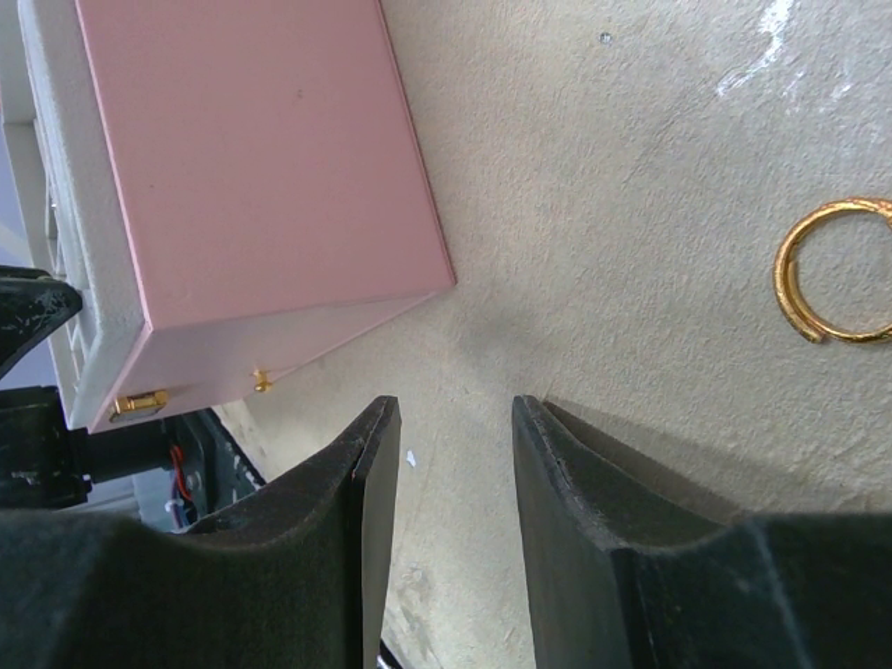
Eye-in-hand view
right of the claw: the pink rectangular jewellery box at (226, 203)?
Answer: No
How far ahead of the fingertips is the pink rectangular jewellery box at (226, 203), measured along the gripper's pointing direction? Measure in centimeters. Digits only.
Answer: 2.7
